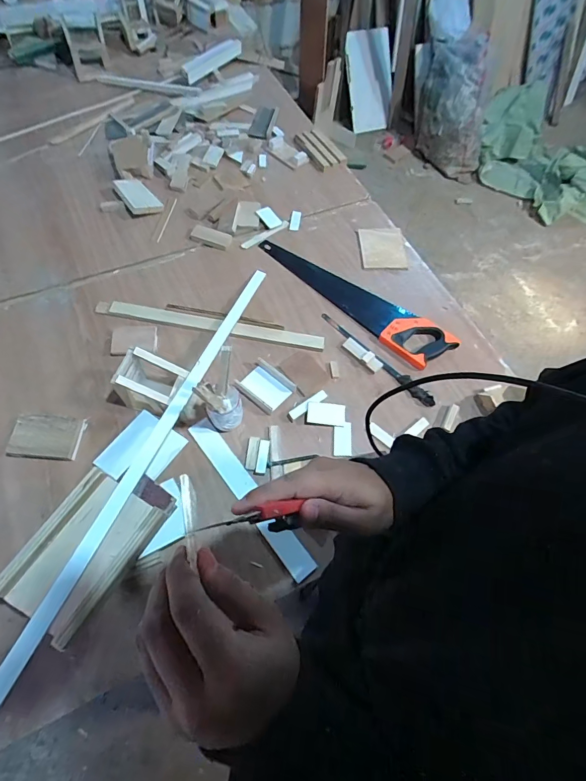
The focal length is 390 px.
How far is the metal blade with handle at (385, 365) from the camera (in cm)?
85.2
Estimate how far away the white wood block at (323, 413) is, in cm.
77.5
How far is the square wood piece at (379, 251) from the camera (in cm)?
100.4
